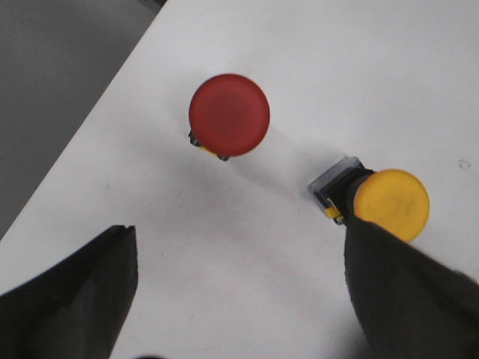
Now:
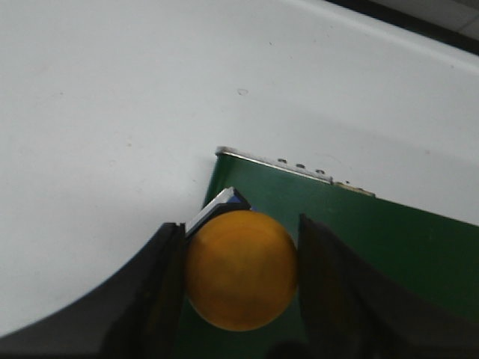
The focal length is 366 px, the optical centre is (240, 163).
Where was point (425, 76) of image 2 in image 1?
out of view
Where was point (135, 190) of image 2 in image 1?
[314, 250]
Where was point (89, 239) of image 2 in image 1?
[252, 290]
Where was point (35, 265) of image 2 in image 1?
[192, 302]
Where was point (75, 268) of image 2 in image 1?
[231, 317]
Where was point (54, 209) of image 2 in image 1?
[225, 247]
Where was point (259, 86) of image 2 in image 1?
out of view
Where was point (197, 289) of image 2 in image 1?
moved
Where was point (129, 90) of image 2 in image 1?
[339, 130]
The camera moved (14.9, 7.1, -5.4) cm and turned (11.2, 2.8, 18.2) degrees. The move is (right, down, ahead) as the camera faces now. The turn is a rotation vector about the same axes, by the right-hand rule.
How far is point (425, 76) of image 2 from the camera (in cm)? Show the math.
Match in image 1: out of view, so can't triangulate
Depth by eye ≈ 35.9 cm
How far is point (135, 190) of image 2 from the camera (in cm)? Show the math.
Match in image 1: (314, 250)
Lens distortion: small
Corrected for the turn = (314, 250) rotated by (-11.2, -2.8, -18.2) degrees = (336, 301)
Shift in x = 336 − 135 = 201 px
Pixels from centre = 336 − 240 = 96 px
Depth = (focal length × move right − pixels from centre × move ahead) / shift = (366 × 14.9 − 96 × (-5.4)) / 201 = (5453.4 − (-518.4)) / 201 = 5971.8 / 201 = 29.7 cm
